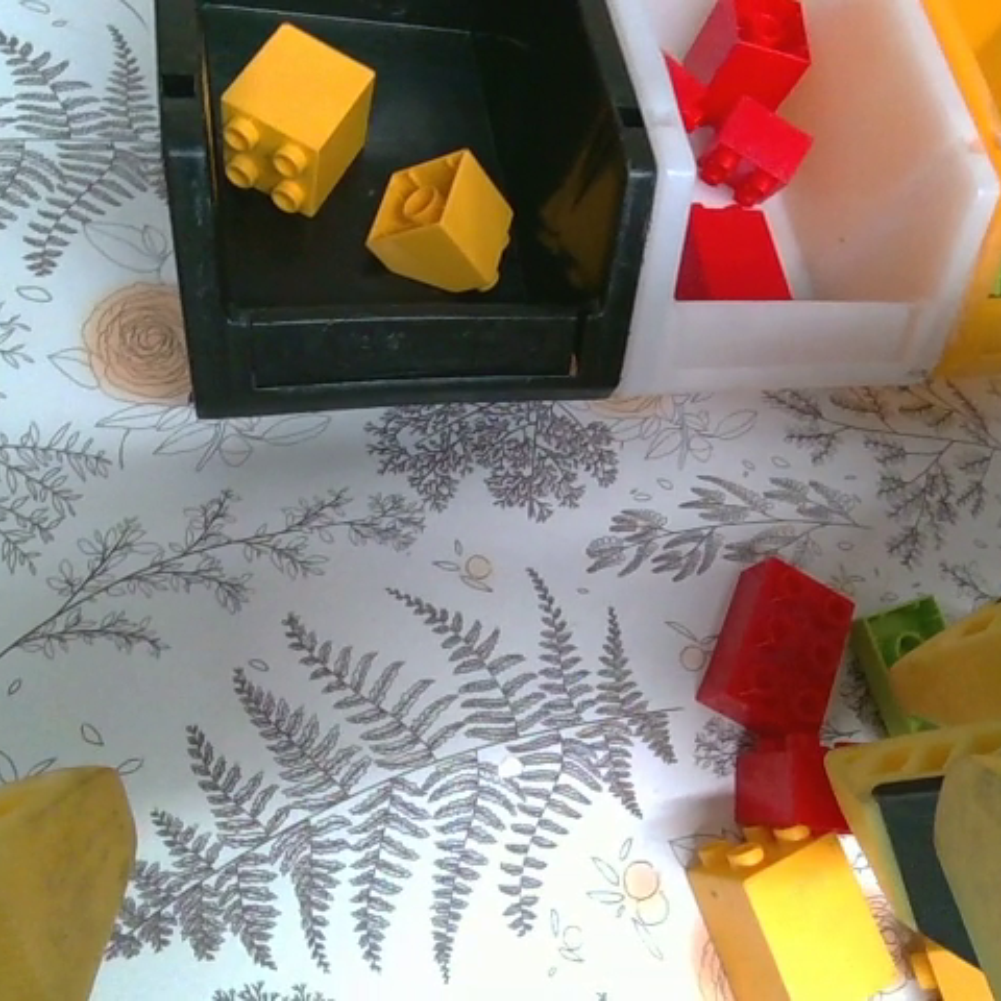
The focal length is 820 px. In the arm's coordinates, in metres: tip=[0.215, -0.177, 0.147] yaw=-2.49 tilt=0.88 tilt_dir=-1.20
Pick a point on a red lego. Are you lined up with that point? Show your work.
Red lego: pixel (783, 641)
Where the gripper would land, going straight down: (374, 815)
Offset right in the picture ≈ 0.114 m
Offset up in the picture ≈ 0.047 m
Picture right, in the arm's axes = (cos(yaw), sin(yaw)) = (cos(-2.49), sin(-2.49)) = (-0.795, -0.606)
Picture up, in the arm's axes = (-sin(yaw), cos(yaw)) = (0.606, -0.795)
Move = offset right × picture right + offset up × picture up = 0.114 × (-0.795, -0.606) + 0.047 × (0.606, -0.795) = (-0.062, -0.106) m
Target = tip + move = (0.215, -0.177) + (-0.062, -0.106) = (0.153, -0.283) m
Length of the move = √((-0.062)² + (-0.106)²) = 0.123 m
Lined up (within 0.02 m)? 0.123 ≥ 0.02, so no
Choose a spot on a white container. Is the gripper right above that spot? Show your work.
White container: pixel (879, 224)
Where the gripper would land, going straight down: (374, 815)
Offset right in the picture ≈ 0.160 m
Offset up in the picture ≈ 0.194 m
Picture right, in the arm's axes = (cos(yaw), sin(yaw)) = (cos(-2.49), sin(-2.49)) = (-0.795, -0.606)
Picture up, in the arm's axes = (-sin(yaw), cos(yaw)) = (0.606, -0.795)
Move = offset right × picture right + offset up × picture up = 0.160 × (-0.795, -0.606) + 0.194 × (0.606, -0.795) = (-0.010, -0.251) m
Target = tip + move = (0.215, -0.177) + (-0.010, -0.251) = (0.205, -0.428) m
Length of the move = √((-0.010)² + (-0.251)²) = 0.251 m
Lined up (within 0.02 m)? 0.251 ≥ 0.02, so no
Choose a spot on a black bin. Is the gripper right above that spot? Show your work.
Black bin: pixel (299, 324)
Where the gripper would land, going straight down: (374, 815)
Offset right in the picture ≈ -0.032 m
Offset up in the picture ≈ 0.116 m
Picture right, in the arm's axes = (cos(yaw), sin(yaw)) = (cos(-2.49), sin(-2.49)) = (-0.795, -0.606)
Picture up, in the arm's axes = (-sin(yaw), cos(yaw)) = (0.606, -0.795)
Move = offset right × picture right + offset up × picture up = -0.032 × (-0.795, -0.606) + 0.116 × (0.606, -0.795) = (0.096, -0.073) m
Target = tip + move = (0.215, -0.177) + (0.096, -0.073) = (0.311, -0.250) m
Length of the move = √(0.096² + (-0.073)²) = 0.121 m
Lined up (within 0.02 m)? 0.121 ≥ 0.02, so no
